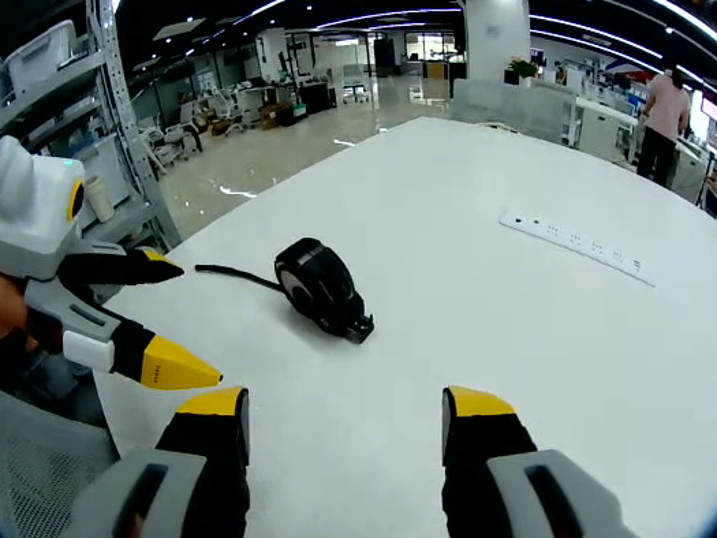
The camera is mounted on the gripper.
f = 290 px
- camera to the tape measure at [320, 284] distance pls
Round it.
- approximately 25 cm
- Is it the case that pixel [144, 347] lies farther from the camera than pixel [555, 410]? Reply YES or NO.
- NO
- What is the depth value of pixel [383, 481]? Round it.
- approximately 18 cm
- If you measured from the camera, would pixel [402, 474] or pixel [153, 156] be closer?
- pixel [402, 474]
